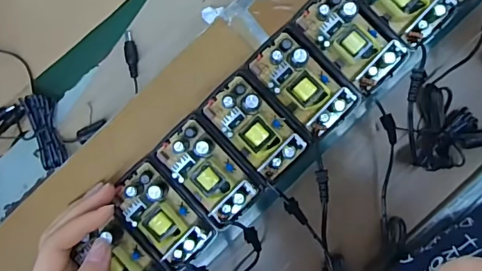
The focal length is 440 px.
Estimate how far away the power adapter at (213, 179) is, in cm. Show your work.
Edges: (169, 135), (241, 213)
True size ≈ 8.0 cm
Apparent size = √((241 - 169)² + (213 - 135)²) = 106 px
Depth = focal length × true size / apparent size = 440 × 8.0 / 106 = 33.2 cm
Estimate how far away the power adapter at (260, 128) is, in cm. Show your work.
Edges: (219, 90), (289, 165)
True size ≈ 7.6 cm
Apparent size = √((289 - 219)² + (165 - 90)²) = 103 px
Depth = focal length × true size / apparent size = 440 × 7.6 / 103 = 32.5 cm
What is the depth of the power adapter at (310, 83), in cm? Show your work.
Edges: (262, 48), (340, 119)
True size ≈ 7.8 cm
Apparent size = √((340 - 262)² + (119 - 48)²) = 105 px
Depth = focal length × true size / apparent size = 440 × 7.8 / 105 = 32.7 cm
